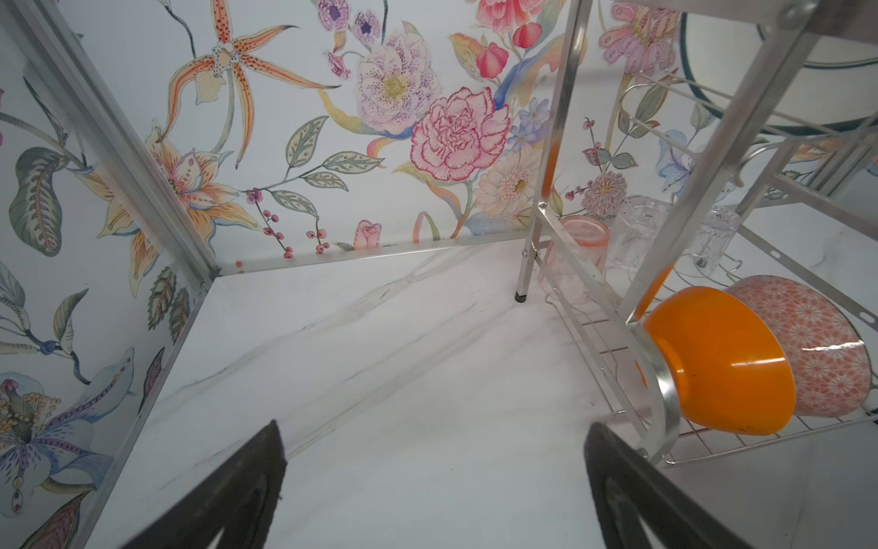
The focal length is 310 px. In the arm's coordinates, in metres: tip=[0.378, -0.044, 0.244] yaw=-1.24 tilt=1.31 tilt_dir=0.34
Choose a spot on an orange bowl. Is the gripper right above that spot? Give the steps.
Orange bowl: at (722, 362)
Where the gripper would land: below the image
Offset right in the image ~ 0.216 m
Offset up in the image ~ 0.089 m
Image right, in the arm's axes = (cos(yaw), sin(yaw)) = (cos(-1.24), sin(-1.24)) = (0.325, -0.946)
Image up, in the arm's axes = (-sin(yaw), cos(yaw)) = (0.946, 0.325)
Move = offset right * image right + offset up * image up = 0.216 * (0.325, -0.946) + 0.089 * (0.946, 0.325) = (0.154, -0.175) m
Goal = tip + move = (0.378, -0.044) + (0.154, -0.175) = (0.532, -0.219) m
Distance to move = sqrt(0.154**2 + (-0.175)**2) = 0.233 m
Lined up (within 0.02 m)? 0.233 >= 0.02, so no
